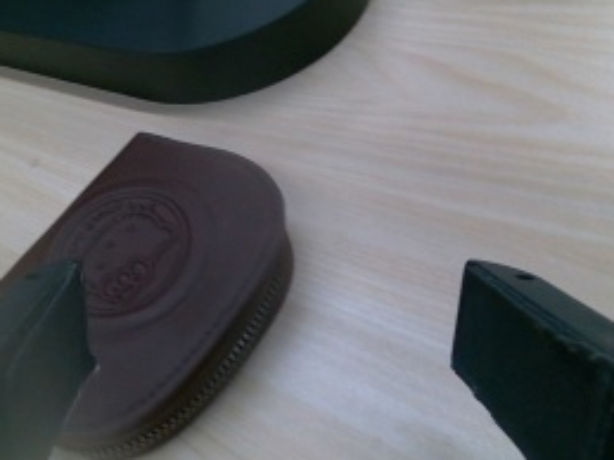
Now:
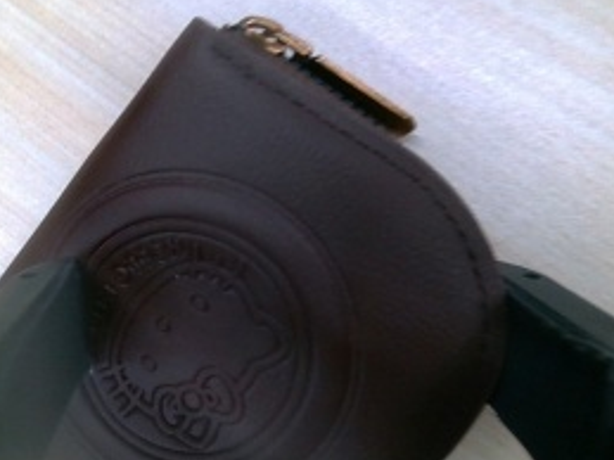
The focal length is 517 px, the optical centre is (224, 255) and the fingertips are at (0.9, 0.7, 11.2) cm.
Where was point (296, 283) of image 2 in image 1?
[181, 207]
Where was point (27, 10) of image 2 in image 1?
[66, 177]
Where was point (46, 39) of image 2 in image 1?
[73, 186]
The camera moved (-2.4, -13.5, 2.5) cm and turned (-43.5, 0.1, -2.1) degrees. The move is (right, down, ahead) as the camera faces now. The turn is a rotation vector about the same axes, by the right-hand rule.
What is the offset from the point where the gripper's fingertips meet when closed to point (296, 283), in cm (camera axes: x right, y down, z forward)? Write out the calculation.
In image 1: (181, 207)
Lens distortion: small
With the camera's turn undone = (181, 207) rotated by (43.5, -0.1, 2.1) degrees = (171, -339)
Shift in y = -339 - 283 = -622 px
Pixels from centre = -339 - 255 = -594 px
Depth = (focal length * move down - pixels from centre * move ahead) / shift = (517 * (-13.5) - (-594) * 2.5) / (-622) = (-6979.5 - (-1485)) / (-622) = -5494.5 / (-622) = 8.8 cm
Right of the camera = (x - centre x) * depth / focal length = (296 - 224) * 8.8 / 517 = 1.2 cm
Down from the camera = (y - centre y) * depth / focal length = (283 - 255) * 8.8 / 517 = 0.5 cm
From the fingertips = (right, down, depth) - fingertips = (1.2, 0.5, 8.8) - (0.9, 0.7, 11.2) = (0.3, -0.2, -2.4) cm
Between the fingers? yes
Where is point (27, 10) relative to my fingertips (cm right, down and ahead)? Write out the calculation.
In image 1: (66, 177)
Lens distortion: small
With the camera's turn undone = (66, 177) rotated by (43.5, -0.1, 2.1) degrees = (-18, -422)
Shift in y = -422 - 10 = -432 px
Pixels from centre = -422 - 255 = -677 px
Depth = (focal length * move down - pixels from centre * move ahead) / shift = (517 * (-13.5) - (-677) * 2.5) / (-432) = (-6979.5 - (-1692.5)) / (-432) = -5287 / (-432) = 12.2 cm
Right of the camera = (x - centre x) * depth / focal length = (27 - 224) * 12.2 / 517 = -4.6 cm
Down from the camera = (y - centre y) * depth / focal length = (10 - 255) * 12.2 / 517 = -5.8 cm
From the fingertips = (right, down, depth) - fingertips = (-4.6, -5.8, 12.2) - (0.9, 0.7, 11.2) = (-5.5, -6.5, 1.0) cm
Between the fingers? no
